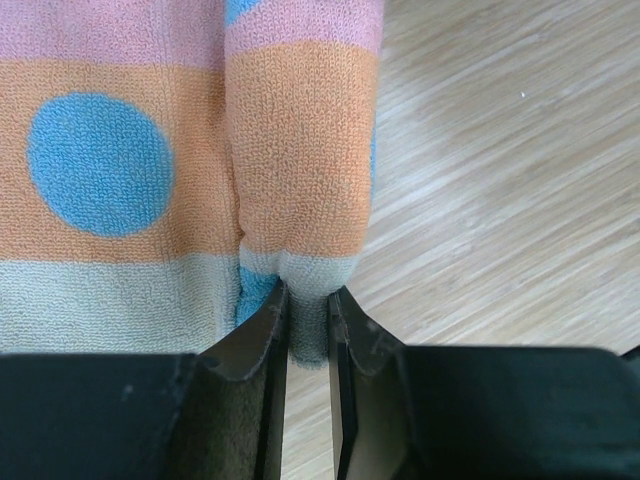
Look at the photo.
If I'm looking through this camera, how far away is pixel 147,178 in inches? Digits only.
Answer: 5.1
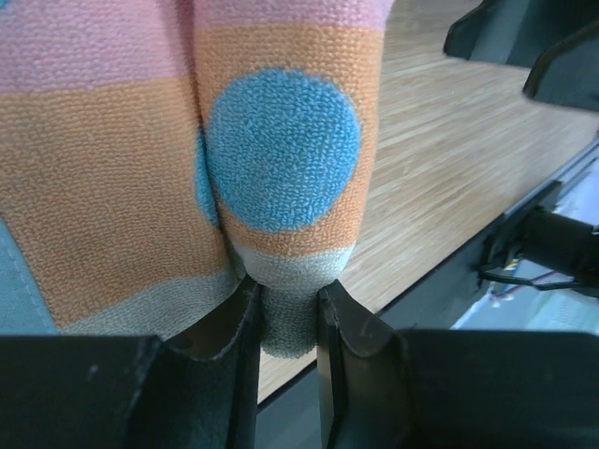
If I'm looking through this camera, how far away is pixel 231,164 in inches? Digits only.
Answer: 4.4
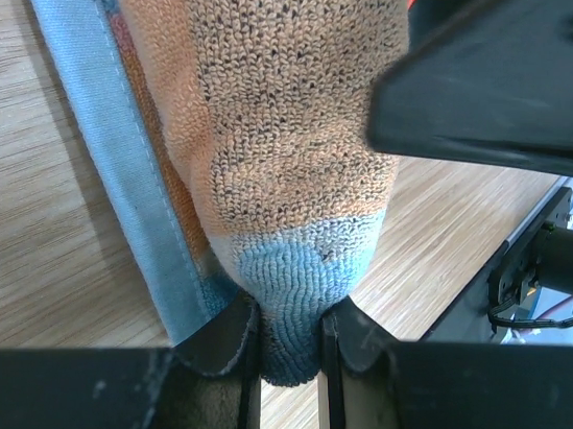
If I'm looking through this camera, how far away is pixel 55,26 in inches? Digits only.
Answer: 3.8
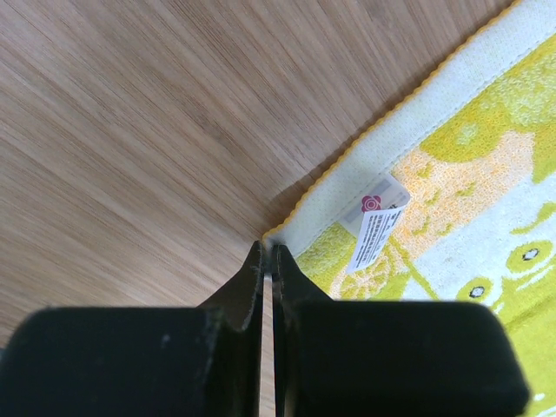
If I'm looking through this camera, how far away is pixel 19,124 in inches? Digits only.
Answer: 4.5
